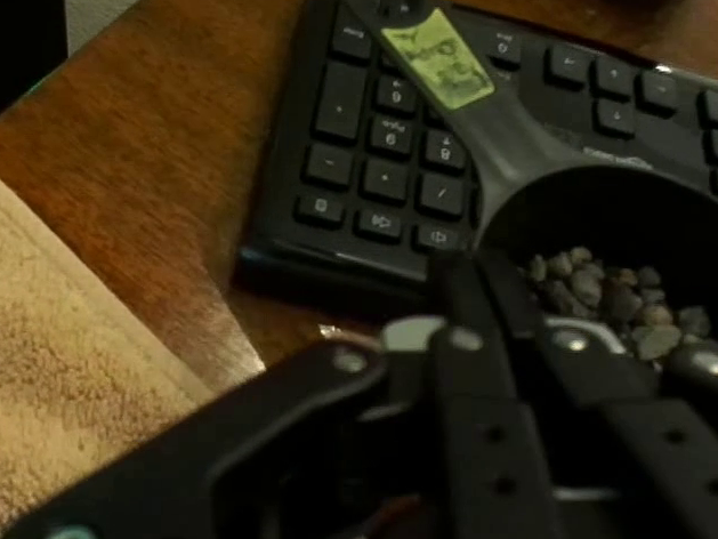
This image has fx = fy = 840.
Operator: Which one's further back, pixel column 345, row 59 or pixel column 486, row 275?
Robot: Pixel column 345, row 59 is further away.
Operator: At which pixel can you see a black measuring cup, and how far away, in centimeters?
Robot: column 717, row 259, 18.7 cm
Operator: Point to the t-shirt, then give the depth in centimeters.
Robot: No t-shirt in view, so I can't say.
